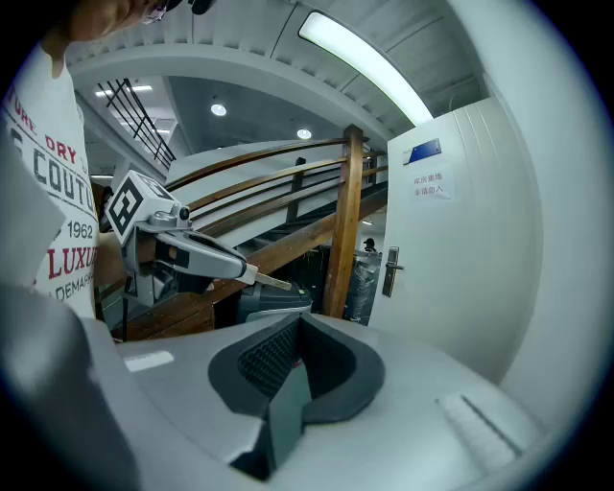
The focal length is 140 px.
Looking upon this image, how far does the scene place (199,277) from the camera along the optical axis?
6.27 inches

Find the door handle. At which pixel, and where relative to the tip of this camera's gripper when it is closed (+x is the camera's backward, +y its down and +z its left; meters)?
(390, 270), offset (-0.814, 0.140, -0.605)

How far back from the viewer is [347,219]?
1.256 meters

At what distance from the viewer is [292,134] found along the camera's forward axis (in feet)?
7.189

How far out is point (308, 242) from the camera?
49.76 inches

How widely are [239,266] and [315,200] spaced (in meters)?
2.919

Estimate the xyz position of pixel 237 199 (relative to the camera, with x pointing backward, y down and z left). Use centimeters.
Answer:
(-219.8, -71.1, 111.2)

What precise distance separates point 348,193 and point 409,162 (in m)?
0.561

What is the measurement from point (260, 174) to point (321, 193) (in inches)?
51.77

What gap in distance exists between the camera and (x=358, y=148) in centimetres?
130.2

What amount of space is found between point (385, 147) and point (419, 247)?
5.120 ft

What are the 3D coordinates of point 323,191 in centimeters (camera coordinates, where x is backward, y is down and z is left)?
(-302.2, -112.7, -39.7)

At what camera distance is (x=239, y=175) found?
226.9cm

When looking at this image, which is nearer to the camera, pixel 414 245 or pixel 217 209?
pixel 414 245

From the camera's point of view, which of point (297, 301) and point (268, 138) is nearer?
point (297, 301)

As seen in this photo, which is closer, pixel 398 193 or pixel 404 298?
pixel 404 298

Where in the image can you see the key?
(271, 283)

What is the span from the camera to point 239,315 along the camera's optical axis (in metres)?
0.908

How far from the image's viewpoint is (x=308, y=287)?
1840 millimetres
